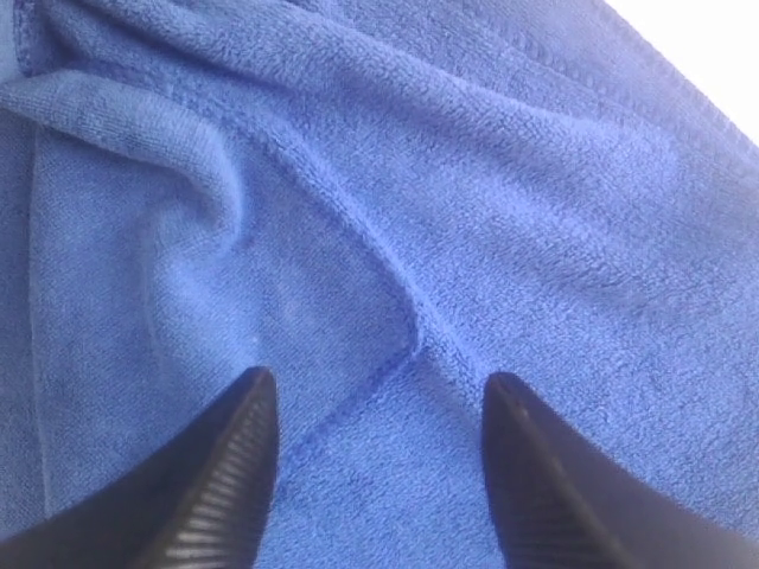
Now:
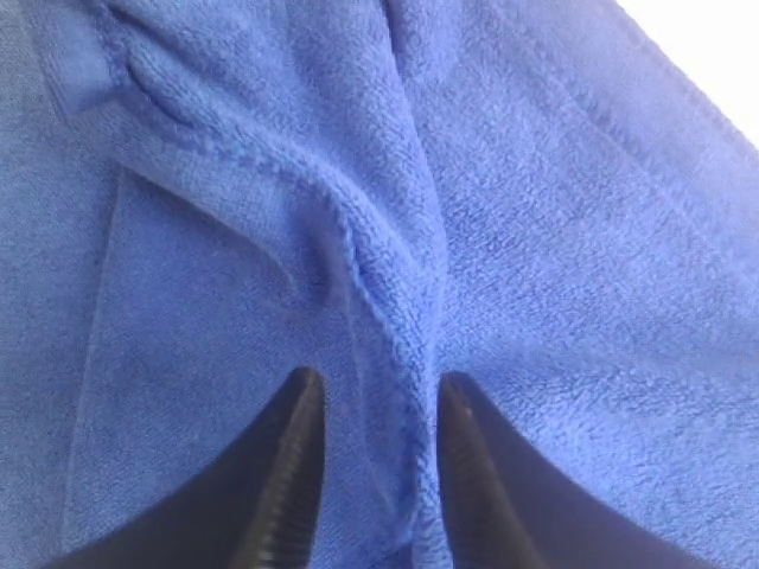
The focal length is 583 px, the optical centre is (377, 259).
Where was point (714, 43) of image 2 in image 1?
out of view
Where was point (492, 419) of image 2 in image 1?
on the gripper
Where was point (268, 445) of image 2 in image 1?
on the gripper
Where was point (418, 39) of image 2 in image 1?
out of view
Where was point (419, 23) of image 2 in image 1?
out of view
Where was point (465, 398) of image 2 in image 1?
on the gripper
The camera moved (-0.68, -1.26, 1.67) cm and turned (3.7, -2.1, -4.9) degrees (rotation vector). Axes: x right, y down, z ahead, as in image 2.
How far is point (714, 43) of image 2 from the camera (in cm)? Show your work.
In image 1: out of view, so can't triangulate
Depth ≈ 16.7 cm
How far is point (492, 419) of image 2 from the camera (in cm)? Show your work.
In image 1: it moves with the camera, so can't triangulate
Depth ≈ 9.5 cm
